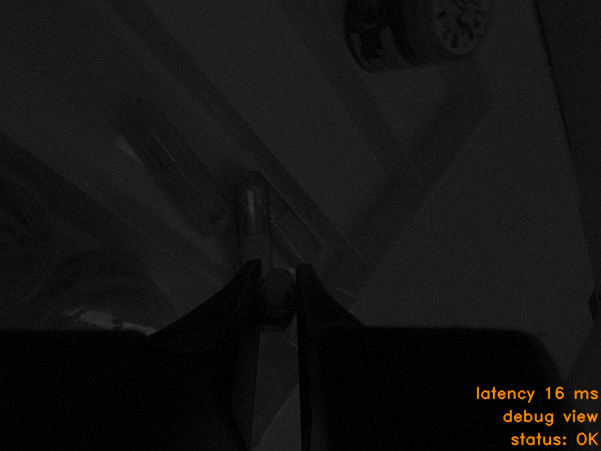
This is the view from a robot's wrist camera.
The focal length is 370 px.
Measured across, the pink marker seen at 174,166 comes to 2.7 cm.
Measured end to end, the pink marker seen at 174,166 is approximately 8.6 cm.
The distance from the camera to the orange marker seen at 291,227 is 25.2 cm.
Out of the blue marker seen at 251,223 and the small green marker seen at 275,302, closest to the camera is the small green marker.
